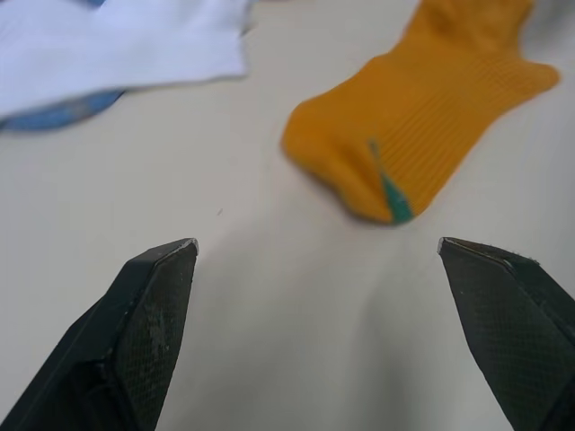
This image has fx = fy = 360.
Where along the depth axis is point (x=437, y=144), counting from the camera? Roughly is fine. Roughly 18cm.
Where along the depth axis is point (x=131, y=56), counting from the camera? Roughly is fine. Roughly 20cm.
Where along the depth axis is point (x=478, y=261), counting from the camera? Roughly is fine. Roughly 8cm.
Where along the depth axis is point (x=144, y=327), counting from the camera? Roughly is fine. Roughly 7cm.
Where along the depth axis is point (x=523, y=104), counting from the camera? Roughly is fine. Roughly 22cm.
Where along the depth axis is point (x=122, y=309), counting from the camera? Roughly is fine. Roughly 6cm.
